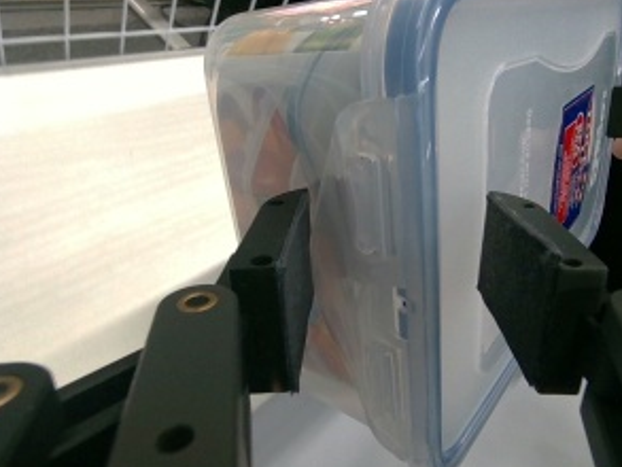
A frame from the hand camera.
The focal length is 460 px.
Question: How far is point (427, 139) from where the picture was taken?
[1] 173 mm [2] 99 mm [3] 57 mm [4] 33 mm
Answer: [2] 99 mm

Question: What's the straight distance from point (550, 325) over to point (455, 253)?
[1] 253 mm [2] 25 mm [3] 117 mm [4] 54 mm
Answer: [4] 54 mm

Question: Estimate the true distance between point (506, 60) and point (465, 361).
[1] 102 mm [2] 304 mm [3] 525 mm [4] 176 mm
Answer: [1] 102 mm

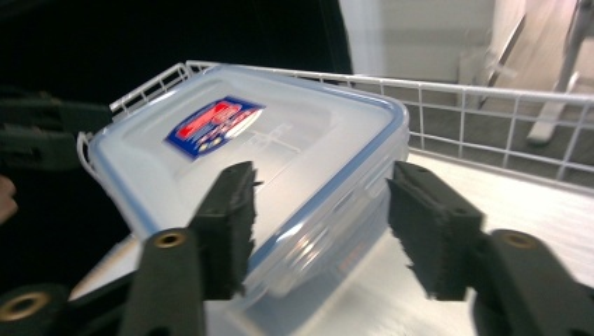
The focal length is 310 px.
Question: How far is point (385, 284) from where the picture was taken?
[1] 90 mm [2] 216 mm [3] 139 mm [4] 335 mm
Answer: [4] 335 mm

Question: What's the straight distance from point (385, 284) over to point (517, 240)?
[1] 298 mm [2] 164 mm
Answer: [1] 298 mm

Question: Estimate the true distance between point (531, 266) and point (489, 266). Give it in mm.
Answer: 7 mm

